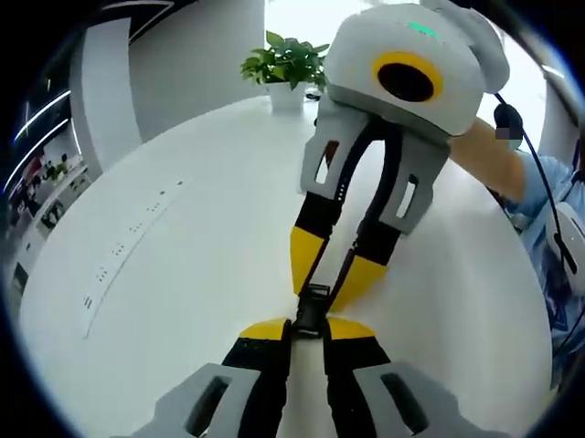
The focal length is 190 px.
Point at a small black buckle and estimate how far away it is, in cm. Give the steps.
Pixel: (313, 298)
Edges: (297, 307), (326, 314)
Span in pixels = sqrt((326 - 297)^2 + (314 - 307)^2) = 30 px
Actual span ≈ 1.9 cm
Distance from the camera = focal length * actual span / span in pixels = 190 * 1.9 / 30 = 12.0 cm
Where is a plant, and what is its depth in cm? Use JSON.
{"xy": [262, 67], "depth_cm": 52.3}
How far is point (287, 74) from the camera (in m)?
0.496
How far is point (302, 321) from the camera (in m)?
0.115
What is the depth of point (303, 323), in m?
0.114
